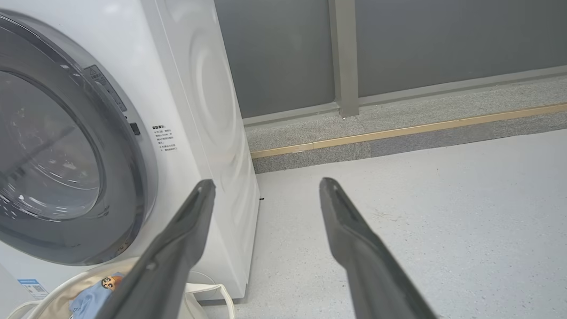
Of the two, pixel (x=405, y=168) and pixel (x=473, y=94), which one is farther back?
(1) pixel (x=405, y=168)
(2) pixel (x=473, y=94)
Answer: (2) pixel (x=473, y=94)
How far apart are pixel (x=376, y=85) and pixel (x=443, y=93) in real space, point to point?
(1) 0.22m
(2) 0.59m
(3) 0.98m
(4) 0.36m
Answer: (4) 0.36m
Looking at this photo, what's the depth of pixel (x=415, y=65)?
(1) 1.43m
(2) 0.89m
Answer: (1) 1.43m
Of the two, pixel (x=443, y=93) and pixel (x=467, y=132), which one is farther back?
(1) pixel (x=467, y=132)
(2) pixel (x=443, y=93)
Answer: (2) pixel (x=443, y=93)
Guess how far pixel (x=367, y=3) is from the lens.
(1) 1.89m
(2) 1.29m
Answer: (2) 1.29m
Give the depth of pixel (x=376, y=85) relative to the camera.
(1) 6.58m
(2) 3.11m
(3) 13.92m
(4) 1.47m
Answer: (4) 1.47m
